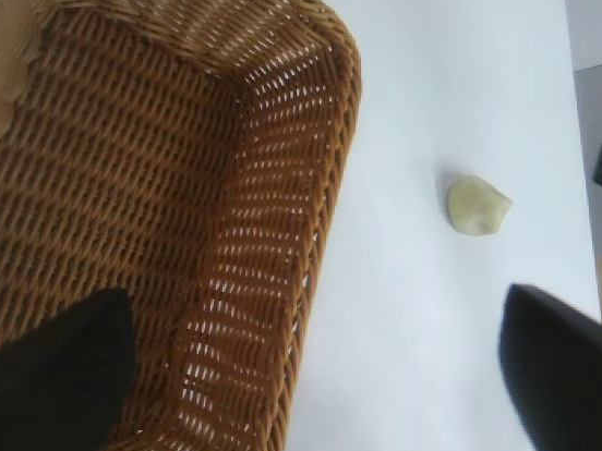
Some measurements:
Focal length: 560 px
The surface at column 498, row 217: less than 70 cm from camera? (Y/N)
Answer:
Y
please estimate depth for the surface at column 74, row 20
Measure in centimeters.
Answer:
approximately 30.5 cm
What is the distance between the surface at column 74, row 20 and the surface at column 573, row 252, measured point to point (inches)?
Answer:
approximately 22.7 in
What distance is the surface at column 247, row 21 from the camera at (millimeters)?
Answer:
approximately 304 mm
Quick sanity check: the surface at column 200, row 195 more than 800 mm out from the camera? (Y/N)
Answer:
N
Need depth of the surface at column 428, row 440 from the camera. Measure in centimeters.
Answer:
approximately 47.2 cm
